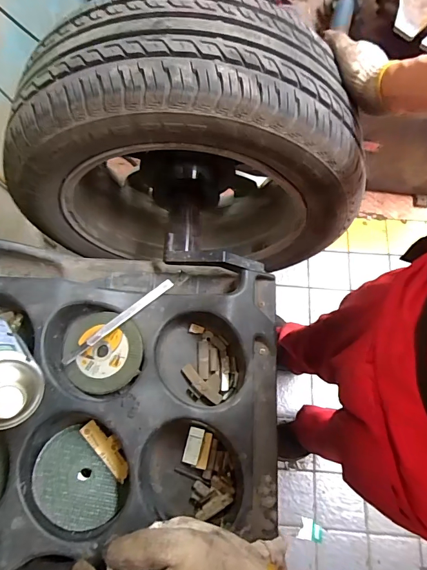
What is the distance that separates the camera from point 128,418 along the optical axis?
40.5 cm

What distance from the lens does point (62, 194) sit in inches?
25.35

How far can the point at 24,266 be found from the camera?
52.7cm

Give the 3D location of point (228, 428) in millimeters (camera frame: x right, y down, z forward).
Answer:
(16, 158, 429)

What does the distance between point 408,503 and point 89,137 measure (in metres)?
0.54

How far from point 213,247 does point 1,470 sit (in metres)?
0.64

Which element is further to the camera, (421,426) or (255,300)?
(255,300)

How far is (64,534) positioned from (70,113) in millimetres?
460

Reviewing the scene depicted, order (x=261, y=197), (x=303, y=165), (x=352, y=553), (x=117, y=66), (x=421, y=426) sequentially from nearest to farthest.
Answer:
(x=421, y=426) → (x=117, y=66) → (x=303, y=165) → (x=261, y=197) → (x=352, y=553)

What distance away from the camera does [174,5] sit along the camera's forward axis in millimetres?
468

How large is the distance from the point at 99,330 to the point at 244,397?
18.6 centimetres

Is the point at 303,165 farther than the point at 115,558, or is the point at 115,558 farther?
the point at 303,165

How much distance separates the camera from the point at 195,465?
0.45 m

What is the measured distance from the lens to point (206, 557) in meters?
0.32

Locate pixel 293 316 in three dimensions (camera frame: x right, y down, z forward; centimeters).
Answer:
(28.8, 11.3, 141.6)

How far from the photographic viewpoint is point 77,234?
0.77m

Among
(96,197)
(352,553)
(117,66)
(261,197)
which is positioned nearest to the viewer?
(117,66)

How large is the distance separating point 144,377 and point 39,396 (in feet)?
0.38

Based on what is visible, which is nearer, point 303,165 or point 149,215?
point 303,165

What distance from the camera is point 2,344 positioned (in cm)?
34.8

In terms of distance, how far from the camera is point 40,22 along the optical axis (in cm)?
149.4

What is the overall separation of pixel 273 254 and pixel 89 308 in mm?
455

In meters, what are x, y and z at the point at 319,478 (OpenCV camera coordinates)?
(0.336, 0.614, 1.248)
